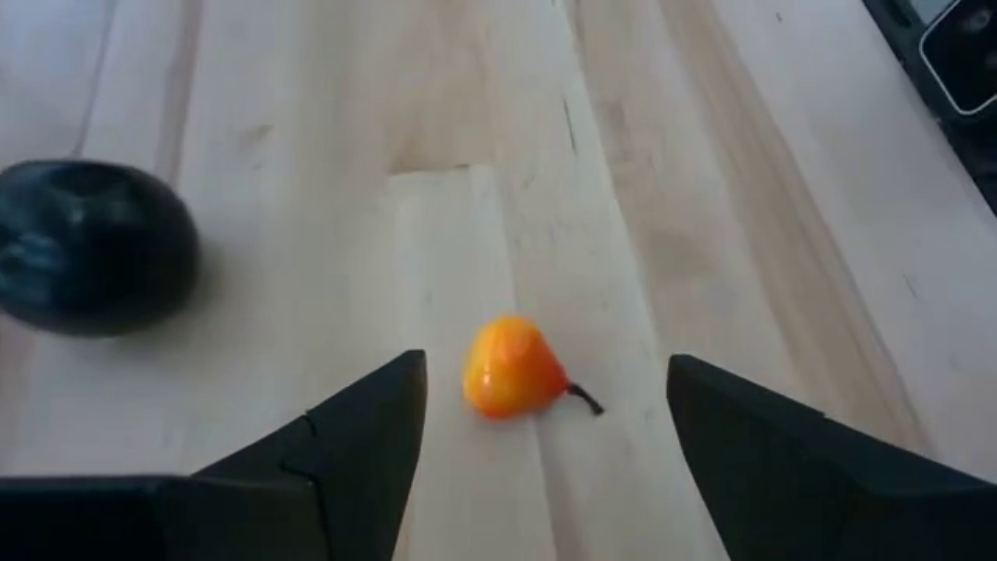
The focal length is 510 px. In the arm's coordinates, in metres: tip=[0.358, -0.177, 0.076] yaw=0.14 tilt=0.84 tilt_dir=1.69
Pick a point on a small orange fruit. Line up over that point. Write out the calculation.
Small orange fruit: at (511, 371)
Where the gripper would land: (531, 432)
Error right in the picture ~ -0.006 m
Error up in the picture ~ 0.013 m
Picture right, in the arm's axes = (cos(yaw), sin(yaw)) = (cos(0.14), sin(0.14)) = (0.990, 0.140)
Picture up, in the arm's axes = (-sin(yaw), cos(yaw)) = (-0.140, 0.990)
Move = error right * picture right + error up * picture up = -0.006 * (0.990, 0.140) + 0.013 * (-0.140, 0.990) = (-0.008, 0.012) m
New position = tip + move = (0.358, -0.177) + (-0.008, 0.012) = (0.350, -0.165) m
Distance to move = sqrt((-0.008)**2 + 0.012**2) = 0.014 m
Already lined up (within 0.02 m)? 0.014 < 0.02, so yes
